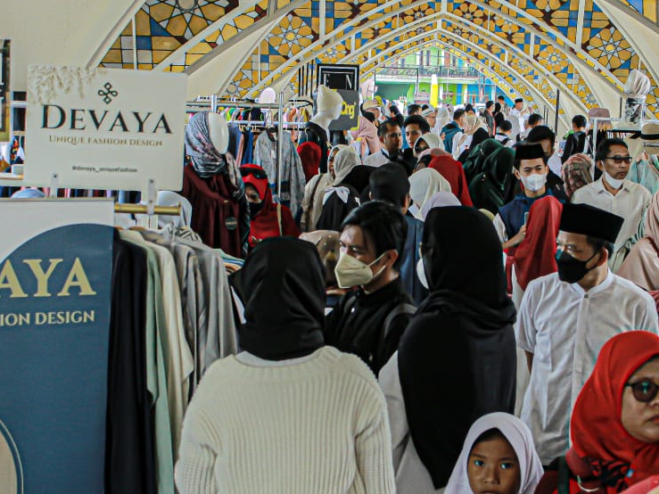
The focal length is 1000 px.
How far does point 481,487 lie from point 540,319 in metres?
1.16

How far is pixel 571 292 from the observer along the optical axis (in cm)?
339

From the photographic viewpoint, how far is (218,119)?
235 inches

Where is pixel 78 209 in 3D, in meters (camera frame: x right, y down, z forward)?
(-0.62, -0.09, 2.52)

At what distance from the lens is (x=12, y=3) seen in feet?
37.1

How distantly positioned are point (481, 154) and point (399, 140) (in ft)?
4.28

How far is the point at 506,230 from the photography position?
220 inches

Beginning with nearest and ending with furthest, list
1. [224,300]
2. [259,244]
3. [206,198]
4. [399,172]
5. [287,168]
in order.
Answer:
1. [259,244]
2. [224,300]
3. [399,172]
4. [206,198]
5. [287,168]

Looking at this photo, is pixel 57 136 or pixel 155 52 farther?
pixel 155 52

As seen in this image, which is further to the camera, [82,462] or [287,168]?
[287,168]

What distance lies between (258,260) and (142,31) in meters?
11.2

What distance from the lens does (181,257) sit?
3.00m

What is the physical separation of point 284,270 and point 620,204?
3.62 metres

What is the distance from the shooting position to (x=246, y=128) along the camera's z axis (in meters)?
9.27

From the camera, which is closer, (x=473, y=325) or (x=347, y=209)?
(x=473, y=325)

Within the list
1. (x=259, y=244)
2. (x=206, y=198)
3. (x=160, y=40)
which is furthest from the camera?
(x=160, y=40)

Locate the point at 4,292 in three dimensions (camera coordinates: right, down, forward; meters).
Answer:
(-0.78, 0.11, 2.47)

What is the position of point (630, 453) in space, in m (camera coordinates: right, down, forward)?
(0.68, 0.47, 2.25)

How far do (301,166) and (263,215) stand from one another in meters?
1.76

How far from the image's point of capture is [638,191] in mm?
5619

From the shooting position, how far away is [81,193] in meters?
5.12

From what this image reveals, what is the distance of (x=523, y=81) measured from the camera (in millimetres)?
29707

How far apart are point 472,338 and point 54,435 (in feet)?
3.71
